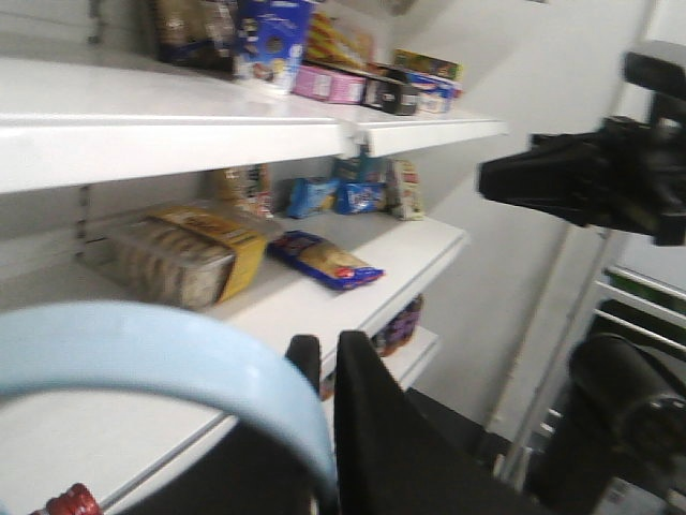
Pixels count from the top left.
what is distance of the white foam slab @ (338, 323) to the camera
not in the image
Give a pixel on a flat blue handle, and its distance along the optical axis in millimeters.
(162, 355), 76 millimetres
